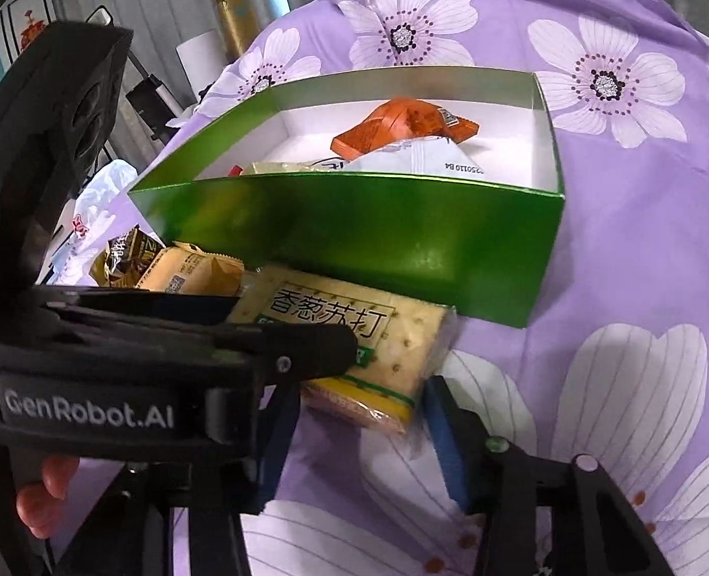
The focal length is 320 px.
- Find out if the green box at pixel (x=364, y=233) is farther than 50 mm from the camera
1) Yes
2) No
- 1
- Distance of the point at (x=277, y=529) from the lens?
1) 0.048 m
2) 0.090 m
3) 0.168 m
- 2
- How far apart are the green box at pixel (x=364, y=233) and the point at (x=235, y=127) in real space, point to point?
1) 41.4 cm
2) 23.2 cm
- 2
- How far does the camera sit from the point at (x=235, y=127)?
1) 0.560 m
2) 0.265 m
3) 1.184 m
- 2
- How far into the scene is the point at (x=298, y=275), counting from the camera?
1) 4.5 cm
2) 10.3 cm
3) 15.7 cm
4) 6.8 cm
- 3
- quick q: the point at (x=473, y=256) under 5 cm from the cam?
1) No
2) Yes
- 1
